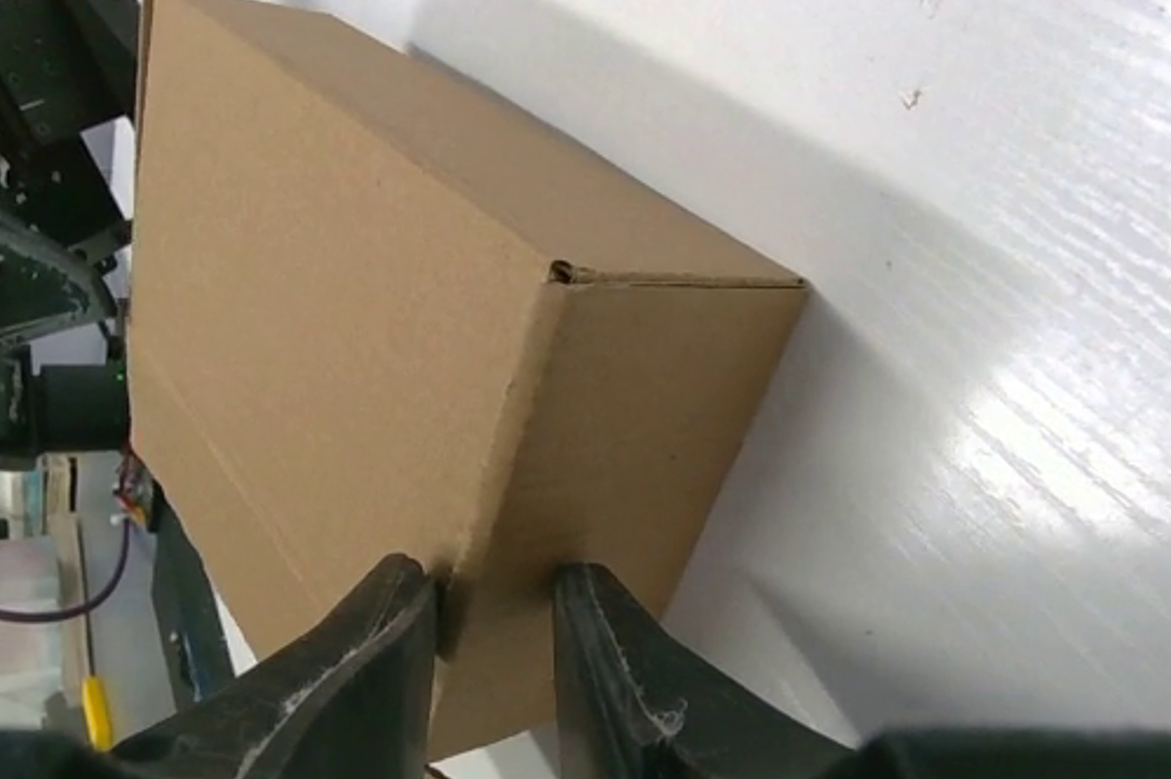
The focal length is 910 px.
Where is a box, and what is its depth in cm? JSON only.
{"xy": [332, 303], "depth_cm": 16.7}
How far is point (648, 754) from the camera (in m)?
0.070
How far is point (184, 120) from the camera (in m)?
0.213
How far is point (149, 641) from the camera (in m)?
0.670
